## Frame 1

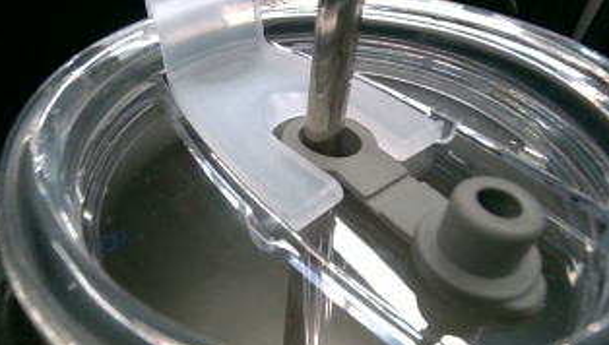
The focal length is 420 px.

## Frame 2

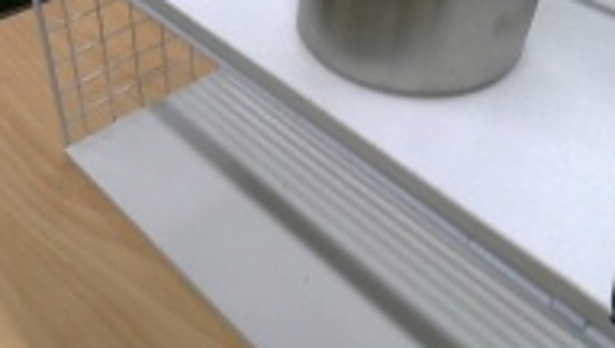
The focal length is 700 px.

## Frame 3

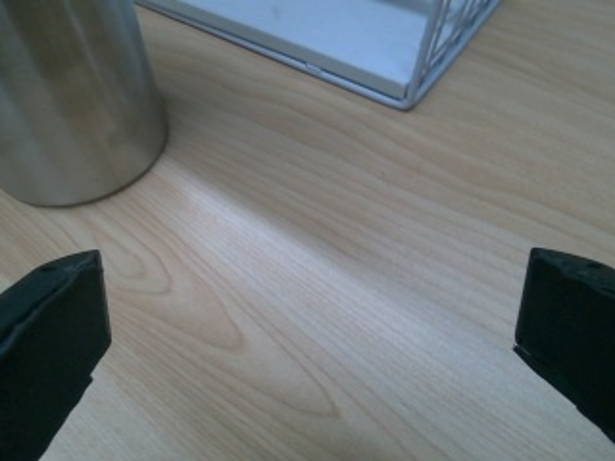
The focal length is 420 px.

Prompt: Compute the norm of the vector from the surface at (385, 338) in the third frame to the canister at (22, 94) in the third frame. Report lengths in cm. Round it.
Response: Taking depth into account, the surface at (385, 338) in the third frame and the canister at (22, 94) in the third frame are 15 cm apart.

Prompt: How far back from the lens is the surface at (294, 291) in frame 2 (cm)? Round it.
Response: The surface at (294, 291) in frame 2 lies at roughly 42 cm from the camera.

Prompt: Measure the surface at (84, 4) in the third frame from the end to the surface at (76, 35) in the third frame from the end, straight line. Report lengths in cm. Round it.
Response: The surface at (84, 4) in the third frame from the end and the surface at (76, 35) in the third frame from the end sit about 10 cm from each other.

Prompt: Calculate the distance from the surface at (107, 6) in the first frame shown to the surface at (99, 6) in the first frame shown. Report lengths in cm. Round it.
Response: The segment joining the surface at (107, 6) in the first frame shown and the surface at (99, 6) in the first frame shown has a length of 2 cm.

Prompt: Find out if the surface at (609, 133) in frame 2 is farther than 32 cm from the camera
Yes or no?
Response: no

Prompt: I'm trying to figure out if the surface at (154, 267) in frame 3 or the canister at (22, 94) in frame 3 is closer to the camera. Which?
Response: When the surface at (154, 267) in frame 3 and the canister at (22, 94) in frame 3 are compared by distance to the camera, the closer is the canister at (22, 94) in frame 3.

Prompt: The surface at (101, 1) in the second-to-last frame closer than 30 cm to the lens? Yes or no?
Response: no

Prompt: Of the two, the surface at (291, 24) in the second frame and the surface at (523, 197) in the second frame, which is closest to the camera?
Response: Comparing how far the surface at (291, 24) in the second frame and the surface at (523, 197) in the second frame are from the camera, the nearer is the surface at (523, 197) in the second frame.

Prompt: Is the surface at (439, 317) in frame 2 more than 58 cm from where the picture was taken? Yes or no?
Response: no

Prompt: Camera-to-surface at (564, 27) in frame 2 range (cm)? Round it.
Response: The camera sees the surface at (564, 27) in frame 2 at a depth of 30 cm.

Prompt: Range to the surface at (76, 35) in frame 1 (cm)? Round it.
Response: From where the picture was taken, the surface at (76, 35) in frame 1 is about 125 cm away.

